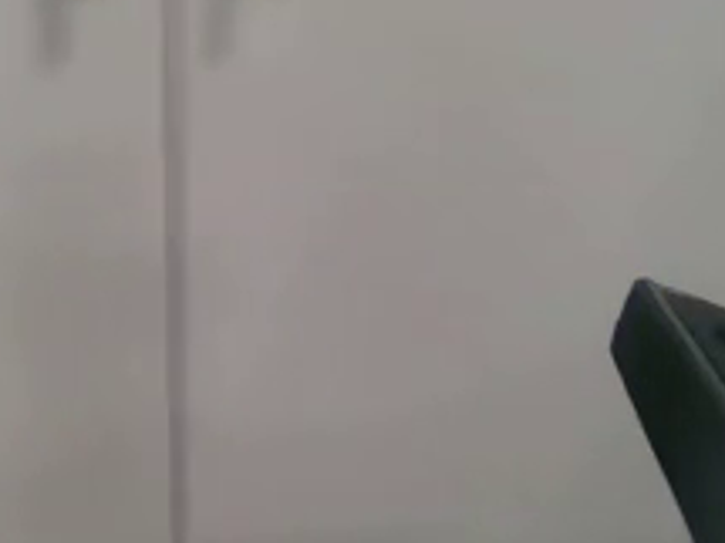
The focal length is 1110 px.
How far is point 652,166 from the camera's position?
0.621 metres

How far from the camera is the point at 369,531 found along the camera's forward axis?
74.5 centimetres

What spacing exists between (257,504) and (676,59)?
14.08 inches

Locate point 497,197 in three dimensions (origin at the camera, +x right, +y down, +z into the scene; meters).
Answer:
(0.067, -0.039, 0.613)

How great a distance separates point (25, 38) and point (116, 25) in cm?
4.4

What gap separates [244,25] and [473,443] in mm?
317

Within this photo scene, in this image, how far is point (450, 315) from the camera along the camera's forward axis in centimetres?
65.3

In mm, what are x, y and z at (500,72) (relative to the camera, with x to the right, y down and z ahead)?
(63, -97, 572)

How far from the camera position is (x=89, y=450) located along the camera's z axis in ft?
2.161

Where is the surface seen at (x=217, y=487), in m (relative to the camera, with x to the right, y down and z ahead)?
(-0.095, 0.138, 0.696)

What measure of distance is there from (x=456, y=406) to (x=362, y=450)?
6.4cm

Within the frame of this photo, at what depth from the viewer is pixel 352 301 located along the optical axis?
2.077 ft

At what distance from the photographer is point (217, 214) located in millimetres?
584

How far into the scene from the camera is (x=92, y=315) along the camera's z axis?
0.603 metres

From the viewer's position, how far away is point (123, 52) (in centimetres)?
52.2

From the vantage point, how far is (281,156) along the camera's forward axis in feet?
1.880

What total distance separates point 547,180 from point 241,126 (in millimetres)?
168

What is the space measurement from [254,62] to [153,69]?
0.161 feet
